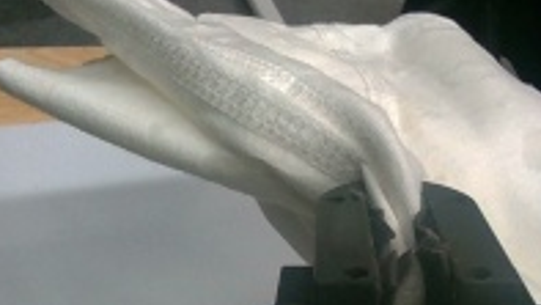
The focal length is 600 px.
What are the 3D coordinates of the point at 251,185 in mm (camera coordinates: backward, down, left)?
(-131, 7, 4)

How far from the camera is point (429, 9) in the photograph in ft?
5.008

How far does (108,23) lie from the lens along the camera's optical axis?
0.415ft

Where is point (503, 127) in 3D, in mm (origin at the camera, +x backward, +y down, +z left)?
(-145, -6, -58)

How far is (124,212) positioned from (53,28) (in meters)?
1.258

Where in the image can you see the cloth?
(399, 116)

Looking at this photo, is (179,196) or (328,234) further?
(179,196)

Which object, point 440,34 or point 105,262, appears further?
point 105,262

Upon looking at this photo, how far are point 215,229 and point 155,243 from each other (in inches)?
1.41

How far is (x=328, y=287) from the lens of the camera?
78mm

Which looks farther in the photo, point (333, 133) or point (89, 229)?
point (89, 229)

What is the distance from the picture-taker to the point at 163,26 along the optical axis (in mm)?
122

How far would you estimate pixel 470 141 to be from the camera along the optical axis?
145 millimetres

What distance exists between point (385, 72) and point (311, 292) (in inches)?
3.98

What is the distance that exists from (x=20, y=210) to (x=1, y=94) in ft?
0.376

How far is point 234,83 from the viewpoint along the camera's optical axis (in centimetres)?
11.7

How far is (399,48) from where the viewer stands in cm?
17.7

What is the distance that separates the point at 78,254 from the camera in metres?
0.313
